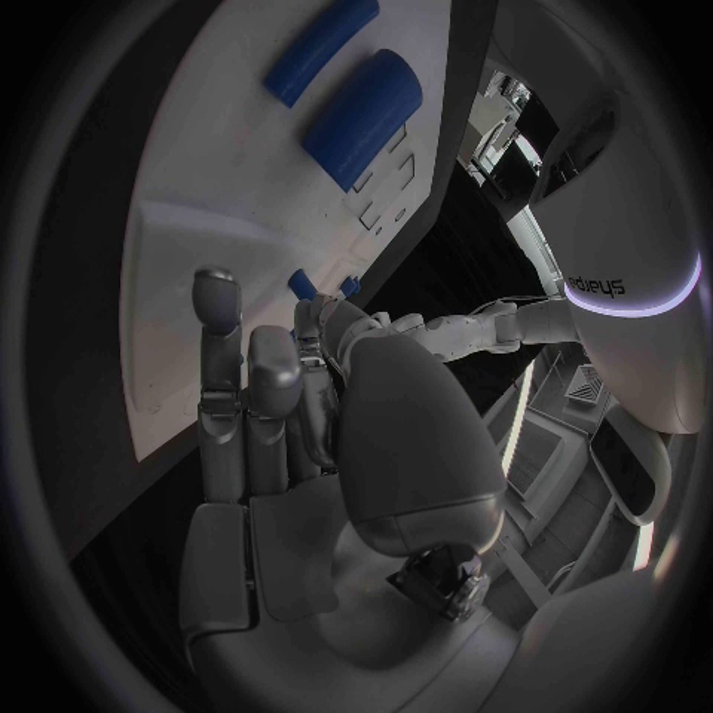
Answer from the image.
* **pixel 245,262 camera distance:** 10 centimetres
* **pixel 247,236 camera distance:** 9 centimetres
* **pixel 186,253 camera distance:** 6 centimetres
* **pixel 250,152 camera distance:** 6 centimetres
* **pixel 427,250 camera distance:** 120 centimetres
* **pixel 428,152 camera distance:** 17 centimetres
